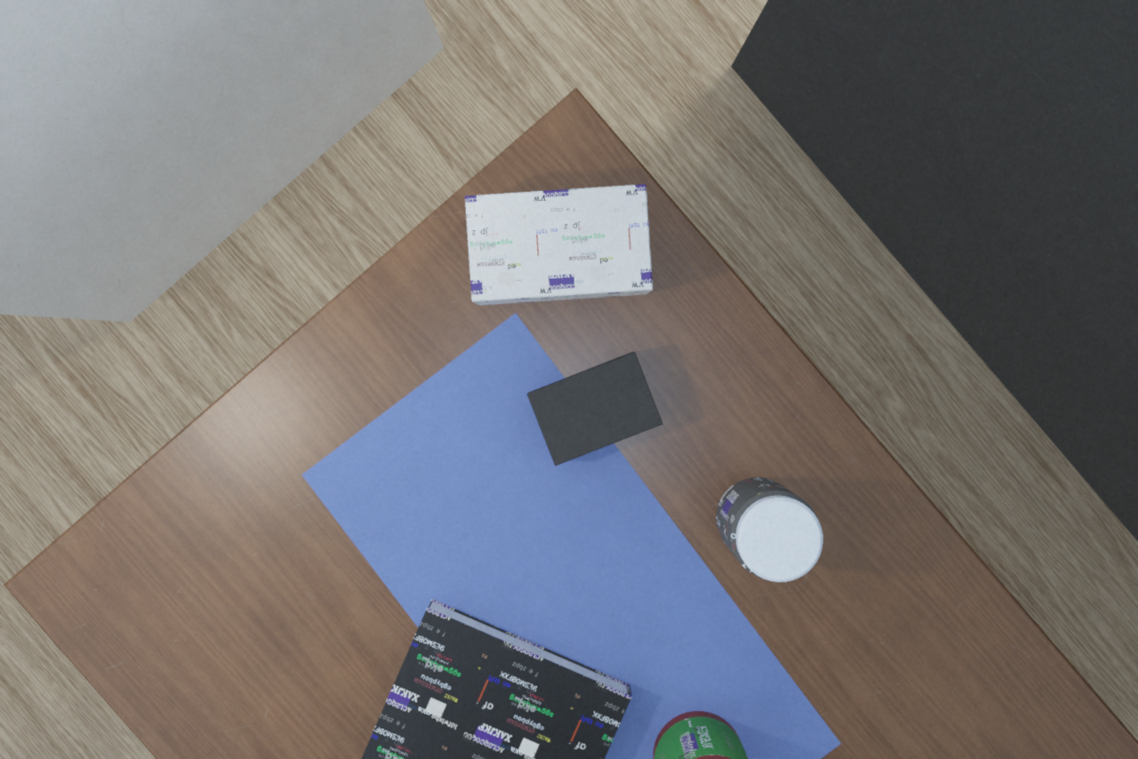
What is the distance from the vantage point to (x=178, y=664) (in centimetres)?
92.0

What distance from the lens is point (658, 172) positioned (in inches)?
67.91

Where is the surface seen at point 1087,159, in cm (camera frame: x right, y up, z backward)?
(43.1, 18.3, -101.8)

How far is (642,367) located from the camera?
913 mm

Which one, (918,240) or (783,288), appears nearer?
(918,240)

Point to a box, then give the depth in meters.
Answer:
(558, 244), 0.837 meters

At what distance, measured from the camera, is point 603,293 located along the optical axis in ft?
2.793

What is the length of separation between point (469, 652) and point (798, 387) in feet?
1.019

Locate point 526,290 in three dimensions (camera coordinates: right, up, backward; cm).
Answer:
(-2.9, 6.1, -83.8)

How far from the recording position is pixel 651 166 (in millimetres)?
1725

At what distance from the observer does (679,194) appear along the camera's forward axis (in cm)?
172.6

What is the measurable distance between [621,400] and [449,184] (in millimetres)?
927

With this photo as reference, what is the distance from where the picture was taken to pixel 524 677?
886 millimetres

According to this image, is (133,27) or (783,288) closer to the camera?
(133,27)

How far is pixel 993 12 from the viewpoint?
0.971m

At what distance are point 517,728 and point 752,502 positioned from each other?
0.796 feet

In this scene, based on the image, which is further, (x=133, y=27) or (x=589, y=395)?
(x=133, y=27)

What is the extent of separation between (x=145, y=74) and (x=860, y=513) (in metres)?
0.731
